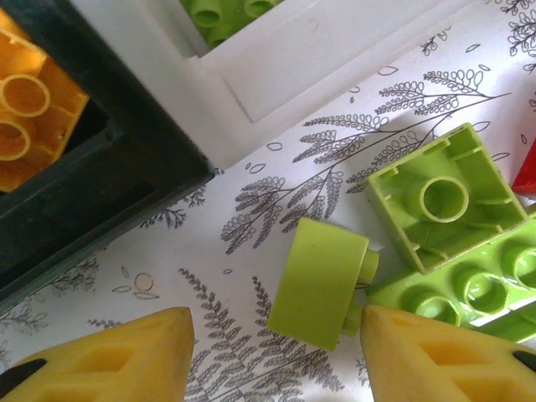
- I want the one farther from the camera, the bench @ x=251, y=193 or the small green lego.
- The bench.
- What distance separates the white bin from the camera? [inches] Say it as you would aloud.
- Three inches.
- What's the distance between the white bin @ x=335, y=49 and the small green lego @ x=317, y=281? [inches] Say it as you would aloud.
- Two inches.
